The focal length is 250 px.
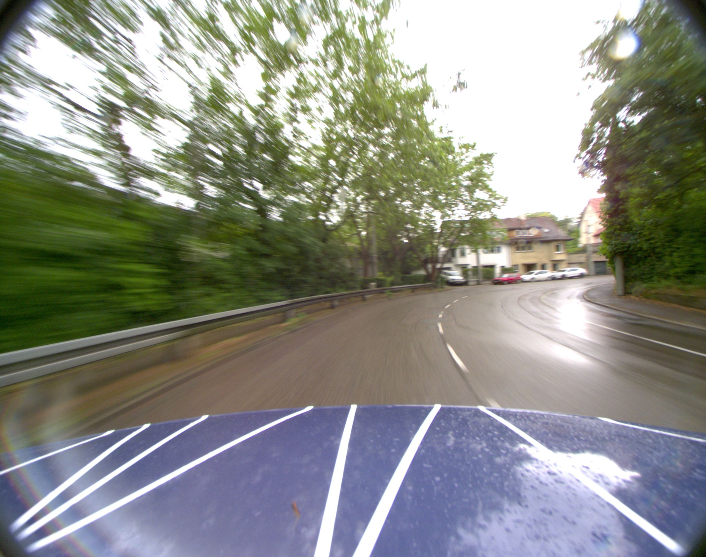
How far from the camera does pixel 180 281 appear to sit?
7003 millimetres

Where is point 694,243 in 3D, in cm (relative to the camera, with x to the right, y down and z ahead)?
(1264, -142, 921)

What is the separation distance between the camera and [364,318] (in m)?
10.3

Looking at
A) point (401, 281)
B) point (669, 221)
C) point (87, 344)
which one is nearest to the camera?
point (87, 344)

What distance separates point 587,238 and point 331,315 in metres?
53.9

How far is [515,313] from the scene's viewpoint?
36.9 feet

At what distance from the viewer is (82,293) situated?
4831 millimetres

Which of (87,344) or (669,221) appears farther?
(669,221)

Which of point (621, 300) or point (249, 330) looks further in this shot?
point (621, 300)

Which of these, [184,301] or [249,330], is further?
[249,330]

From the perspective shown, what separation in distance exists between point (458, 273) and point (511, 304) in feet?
69.9

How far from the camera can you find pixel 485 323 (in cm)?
942

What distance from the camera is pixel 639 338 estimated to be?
1223 cm

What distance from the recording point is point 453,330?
8092 mm

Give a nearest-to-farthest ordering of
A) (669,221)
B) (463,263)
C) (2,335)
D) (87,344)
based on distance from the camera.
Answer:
1. (2,335)
2. (87,344)
3. (669,221)
4. (463,263)

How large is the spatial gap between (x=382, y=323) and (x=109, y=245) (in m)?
7.95

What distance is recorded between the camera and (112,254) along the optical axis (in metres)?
5.37

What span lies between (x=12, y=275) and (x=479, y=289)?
31813mm

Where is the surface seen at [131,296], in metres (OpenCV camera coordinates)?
(-4.95, 0.35, 5.51)

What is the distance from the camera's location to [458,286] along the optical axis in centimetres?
3453

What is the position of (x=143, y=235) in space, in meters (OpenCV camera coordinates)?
(-5.10, -1.11, 5.99)

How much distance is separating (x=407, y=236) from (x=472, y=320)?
26143mm

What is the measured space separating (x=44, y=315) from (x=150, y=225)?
3.43 meters
